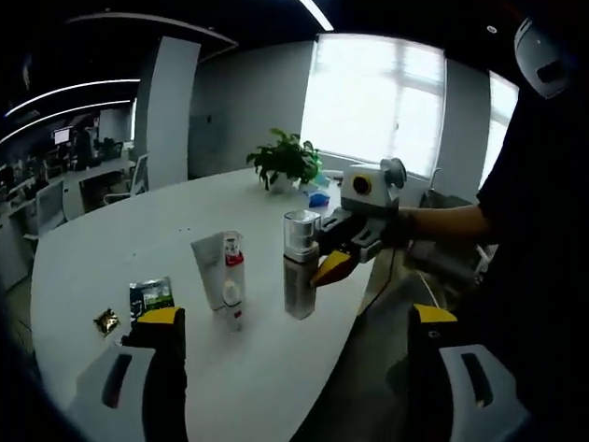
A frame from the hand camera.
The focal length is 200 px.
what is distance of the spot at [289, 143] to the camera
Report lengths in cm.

That's 104.1 cm.

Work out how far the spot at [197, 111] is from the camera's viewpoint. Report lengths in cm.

312.7 cm.

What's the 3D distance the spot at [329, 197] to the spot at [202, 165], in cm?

About 330.8 cm, straight-line.

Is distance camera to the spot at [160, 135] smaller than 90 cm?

no

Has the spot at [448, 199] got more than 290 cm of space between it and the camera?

no

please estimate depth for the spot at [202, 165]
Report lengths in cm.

The depth is 347.3 cm.

